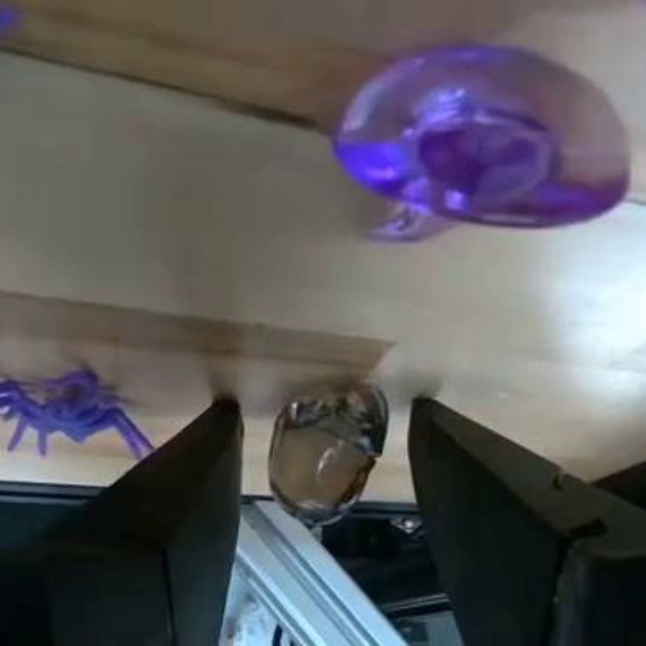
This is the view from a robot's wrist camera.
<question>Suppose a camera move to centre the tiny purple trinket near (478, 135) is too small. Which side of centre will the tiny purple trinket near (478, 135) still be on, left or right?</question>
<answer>right</answer>
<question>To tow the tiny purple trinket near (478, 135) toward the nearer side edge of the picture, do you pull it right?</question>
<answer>yes</answer>
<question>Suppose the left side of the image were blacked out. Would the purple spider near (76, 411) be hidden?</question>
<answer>yes</answer>
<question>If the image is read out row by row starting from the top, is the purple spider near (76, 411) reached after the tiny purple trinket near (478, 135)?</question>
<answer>yes</answer>
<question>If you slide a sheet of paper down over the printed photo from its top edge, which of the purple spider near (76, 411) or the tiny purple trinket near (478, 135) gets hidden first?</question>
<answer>the tiny purple trinket</answer>
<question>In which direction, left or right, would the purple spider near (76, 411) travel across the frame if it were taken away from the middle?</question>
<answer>left</answer>
